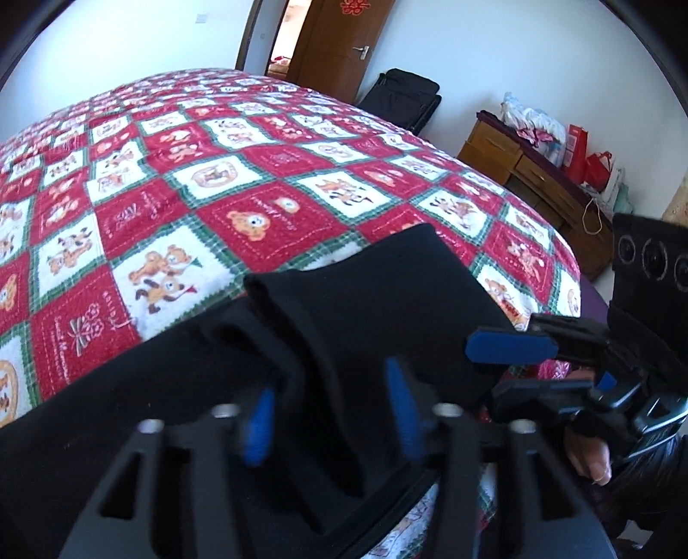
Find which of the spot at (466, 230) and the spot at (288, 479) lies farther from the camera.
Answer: the spot at (466, 230)
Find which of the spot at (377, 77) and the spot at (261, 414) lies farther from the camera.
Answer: the spot at (377, 77)
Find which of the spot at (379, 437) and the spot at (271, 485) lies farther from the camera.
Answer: the spot at (379, 437)
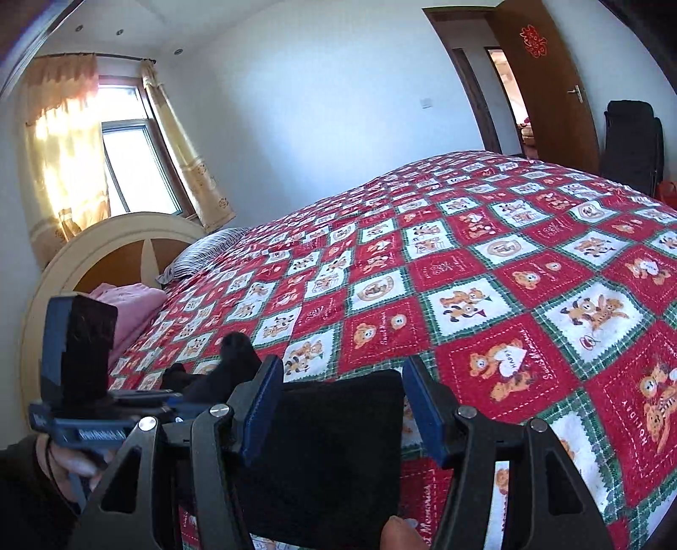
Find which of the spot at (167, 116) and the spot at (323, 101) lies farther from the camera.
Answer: the spot at (323, 101)
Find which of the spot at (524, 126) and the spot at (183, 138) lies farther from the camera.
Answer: the spot at (524, 126)
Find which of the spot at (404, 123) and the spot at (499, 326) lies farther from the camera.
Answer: the spot at (404, 123)
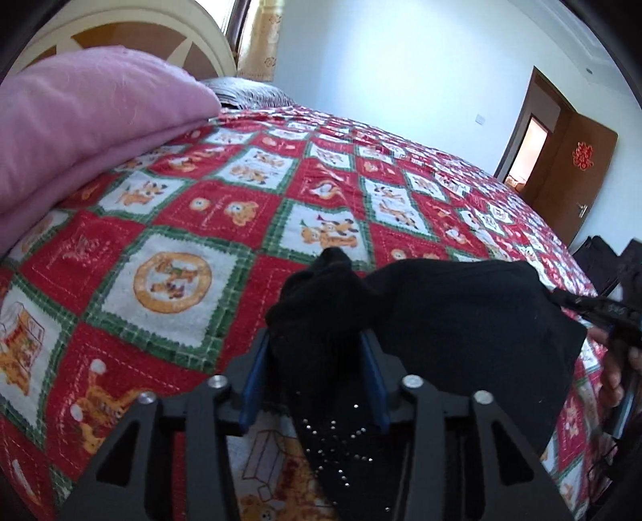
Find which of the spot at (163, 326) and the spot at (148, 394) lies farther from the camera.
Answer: the spot at (163, 326)
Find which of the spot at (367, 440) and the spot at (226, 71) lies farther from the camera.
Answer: the spot at (226, 71)
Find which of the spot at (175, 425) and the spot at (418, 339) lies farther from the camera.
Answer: the spot at (418, 339)
